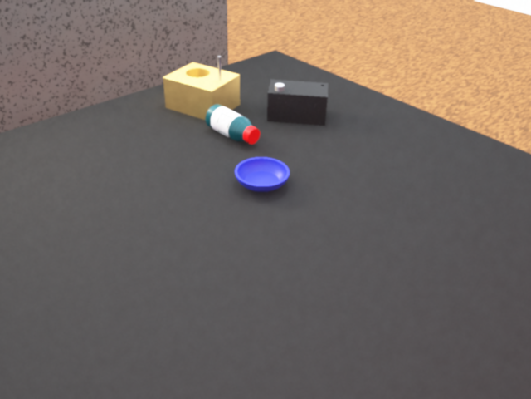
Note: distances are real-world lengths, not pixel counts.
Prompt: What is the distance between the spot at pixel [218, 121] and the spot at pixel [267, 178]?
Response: Around 175 millimetres

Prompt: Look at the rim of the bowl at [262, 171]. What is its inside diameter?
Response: Around 80 millimetres

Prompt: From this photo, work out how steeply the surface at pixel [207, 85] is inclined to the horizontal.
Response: Around 2°

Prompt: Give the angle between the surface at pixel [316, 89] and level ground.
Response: Around 0°

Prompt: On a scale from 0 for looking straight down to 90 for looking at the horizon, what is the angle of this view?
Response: Around 55°

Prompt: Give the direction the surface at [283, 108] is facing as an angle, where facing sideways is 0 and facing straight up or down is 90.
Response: Around 0°

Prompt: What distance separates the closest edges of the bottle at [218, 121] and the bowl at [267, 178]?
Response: Around 67 millimetres

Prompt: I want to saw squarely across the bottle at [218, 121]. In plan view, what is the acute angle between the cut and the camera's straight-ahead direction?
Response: Around 46°

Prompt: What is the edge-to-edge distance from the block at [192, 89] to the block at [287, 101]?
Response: Around 64 millimetres

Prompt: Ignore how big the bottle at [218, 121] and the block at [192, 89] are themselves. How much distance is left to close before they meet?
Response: Around 17 millimetres

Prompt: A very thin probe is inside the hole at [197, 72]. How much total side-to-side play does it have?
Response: Around 48 millimetres

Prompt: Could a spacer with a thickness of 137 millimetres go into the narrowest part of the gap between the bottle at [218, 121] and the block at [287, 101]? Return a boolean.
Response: False

